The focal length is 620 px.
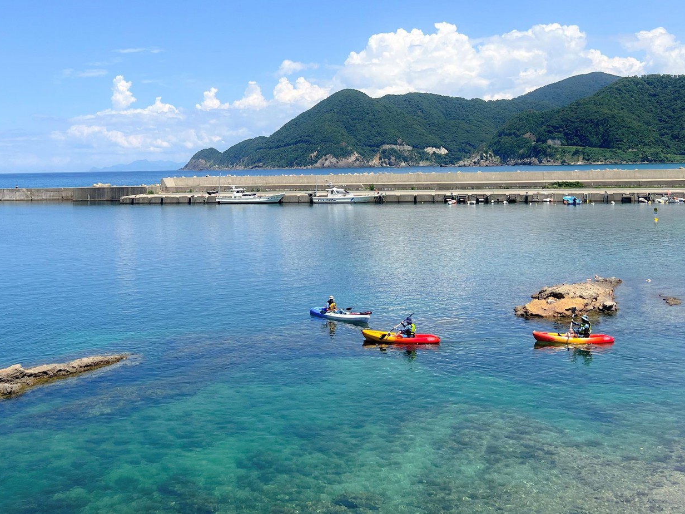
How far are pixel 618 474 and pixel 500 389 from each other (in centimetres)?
716

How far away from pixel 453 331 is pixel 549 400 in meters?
9.67

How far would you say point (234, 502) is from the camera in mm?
18220

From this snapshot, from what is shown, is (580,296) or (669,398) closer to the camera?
(669,398)

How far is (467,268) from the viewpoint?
52.9m

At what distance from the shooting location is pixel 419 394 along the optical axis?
26.6 metres

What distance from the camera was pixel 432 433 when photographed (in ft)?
75.0

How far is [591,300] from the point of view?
39.5 metres

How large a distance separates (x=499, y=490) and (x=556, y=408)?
7129 millimetres

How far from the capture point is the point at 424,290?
4476cm

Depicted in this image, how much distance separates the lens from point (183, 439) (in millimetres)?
22060

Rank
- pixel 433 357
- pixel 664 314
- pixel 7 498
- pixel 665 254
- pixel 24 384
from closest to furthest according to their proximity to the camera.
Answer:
pixel 7 498 < pixel 24 384 < pixel 433 357 < pixel 664 314 < pixel 665 254

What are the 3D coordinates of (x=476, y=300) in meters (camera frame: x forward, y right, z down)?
(41.88, 8.85, 2.91)

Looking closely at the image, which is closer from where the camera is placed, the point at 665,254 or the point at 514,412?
the point at 514,412

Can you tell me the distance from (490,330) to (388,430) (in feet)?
45.9

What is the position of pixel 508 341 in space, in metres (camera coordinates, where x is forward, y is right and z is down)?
(33.47, 8.76, 4.50)

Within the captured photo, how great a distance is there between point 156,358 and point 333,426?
11.5 meters

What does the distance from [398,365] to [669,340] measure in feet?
48.3

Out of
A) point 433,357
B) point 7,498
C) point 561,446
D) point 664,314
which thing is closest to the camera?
point 7,498

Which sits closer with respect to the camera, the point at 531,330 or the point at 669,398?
the point at 669,398

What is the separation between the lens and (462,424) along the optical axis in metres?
23.5

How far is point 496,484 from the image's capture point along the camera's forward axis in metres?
19.4

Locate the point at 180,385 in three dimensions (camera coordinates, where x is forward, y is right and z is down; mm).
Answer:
(26771, -7138, 5677)
